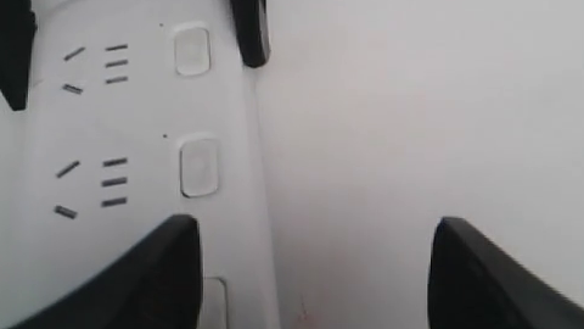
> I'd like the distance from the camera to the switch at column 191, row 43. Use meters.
0.199 m
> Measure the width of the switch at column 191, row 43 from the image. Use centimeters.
1.1 cm
